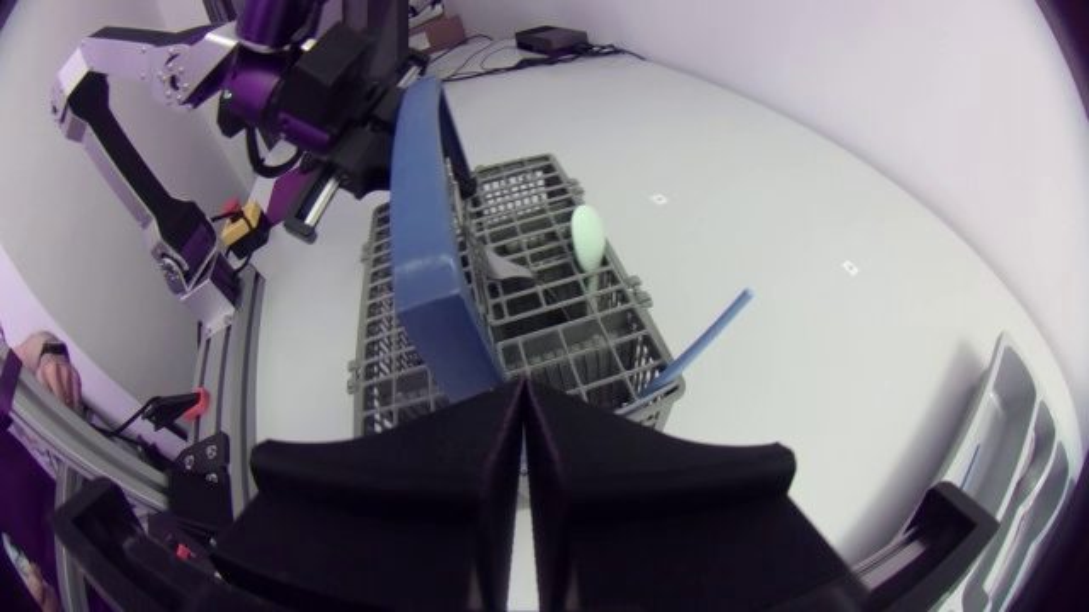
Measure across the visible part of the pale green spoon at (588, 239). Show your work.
Real span ≈ 4.3 cm
Endpoints: (584, 204), (594, 290)
Apparent span = √((594 − 584)² + (290 − 204)²) = 87 px
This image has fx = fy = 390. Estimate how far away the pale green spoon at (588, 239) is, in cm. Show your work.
Depth = focal length × real span ÷ apparent span = 390 × 4.3 ÷ 87 = 19.3 cm
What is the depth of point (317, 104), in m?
0.17
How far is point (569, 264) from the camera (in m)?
0.20
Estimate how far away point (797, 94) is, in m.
0.49
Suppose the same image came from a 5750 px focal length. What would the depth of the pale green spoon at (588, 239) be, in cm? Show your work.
Depth = focal length × real span ÷ apparent span = 5750 × 4.3 ÷ 87 = 284.2 cm
